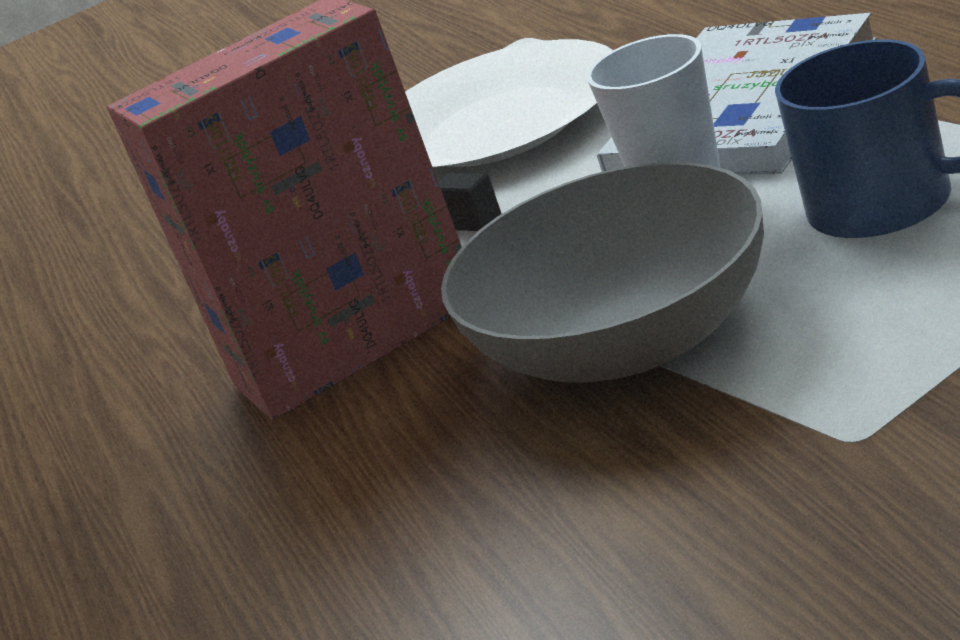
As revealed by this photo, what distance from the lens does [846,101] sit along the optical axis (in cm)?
107.0

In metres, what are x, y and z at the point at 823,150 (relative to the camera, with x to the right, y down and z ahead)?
(0.199, -0.098, 1.004)

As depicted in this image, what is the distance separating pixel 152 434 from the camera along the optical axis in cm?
109.6

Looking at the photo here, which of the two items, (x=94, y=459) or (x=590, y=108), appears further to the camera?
(x=590, y=108)

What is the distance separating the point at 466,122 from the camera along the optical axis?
1357 millimetres

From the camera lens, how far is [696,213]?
1042mm

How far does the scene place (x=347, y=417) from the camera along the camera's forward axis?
1.038m

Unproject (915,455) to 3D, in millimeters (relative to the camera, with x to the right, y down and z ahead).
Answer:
(211, 65, 837)

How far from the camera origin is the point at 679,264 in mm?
1044

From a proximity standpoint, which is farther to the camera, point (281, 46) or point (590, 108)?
point (590, 108)

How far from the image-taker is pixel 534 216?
3.501ft

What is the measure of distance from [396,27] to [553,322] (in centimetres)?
65.2

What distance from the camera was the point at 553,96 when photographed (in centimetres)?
134.7

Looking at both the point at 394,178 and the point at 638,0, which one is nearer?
the point at 394,178

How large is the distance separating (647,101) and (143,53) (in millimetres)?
893

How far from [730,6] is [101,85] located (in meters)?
0.683

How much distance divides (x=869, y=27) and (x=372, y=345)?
1.478 ft

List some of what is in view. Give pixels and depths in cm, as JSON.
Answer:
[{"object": "box", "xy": [296, 200], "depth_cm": 102.6}, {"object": "cup", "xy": [658, 105], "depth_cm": 104.9}]
